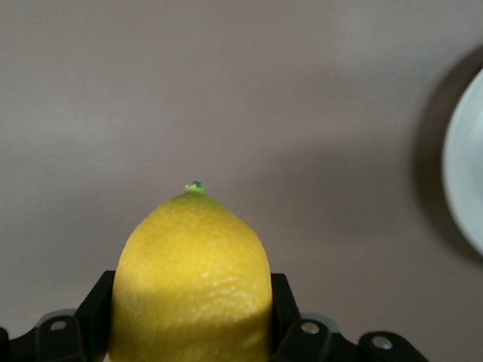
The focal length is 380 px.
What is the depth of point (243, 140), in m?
0.305
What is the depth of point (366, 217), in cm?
30.7
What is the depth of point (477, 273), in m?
0.307
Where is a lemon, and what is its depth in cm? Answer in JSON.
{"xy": [192, 299], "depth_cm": 11.6}
